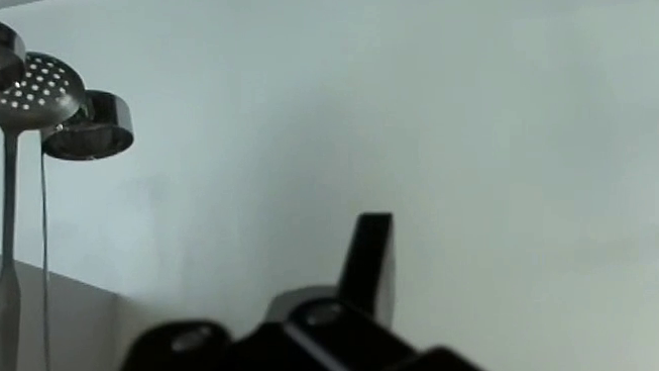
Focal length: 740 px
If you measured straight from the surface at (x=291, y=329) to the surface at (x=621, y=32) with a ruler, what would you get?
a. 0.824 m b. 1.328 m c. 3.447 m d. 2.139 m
a.
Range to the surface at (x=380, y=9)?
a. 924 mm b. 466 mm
a.
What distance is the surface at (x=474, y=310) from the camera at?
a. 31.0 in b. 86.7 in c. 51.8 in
a.
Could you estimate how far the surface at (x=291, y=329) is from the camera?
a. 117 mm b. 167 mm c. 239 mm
a.
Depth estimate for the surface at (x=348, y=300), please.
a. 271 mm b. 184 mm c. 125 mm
c.
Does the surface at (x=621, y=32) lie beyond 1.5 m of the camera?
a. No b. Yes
a.
